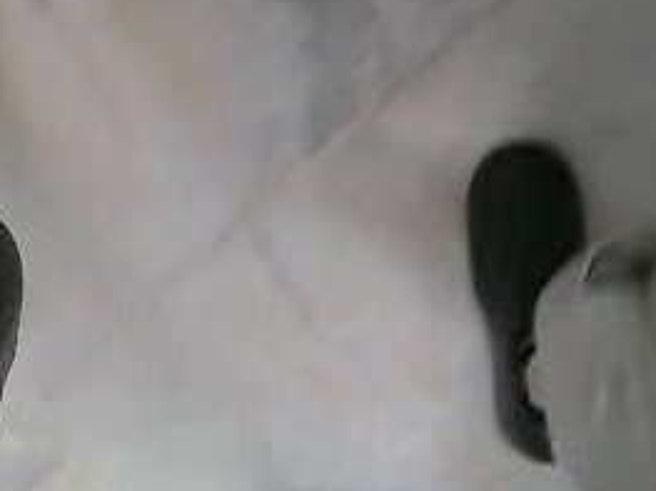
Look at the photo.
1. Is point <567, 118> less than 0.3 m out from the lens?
no
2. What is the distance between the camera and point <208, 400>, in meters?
0.619
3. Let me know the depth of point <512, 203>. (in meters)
0.574
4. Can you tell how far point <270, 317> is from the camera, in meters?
0.611
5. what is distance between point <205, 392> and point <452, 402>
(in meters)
0.148
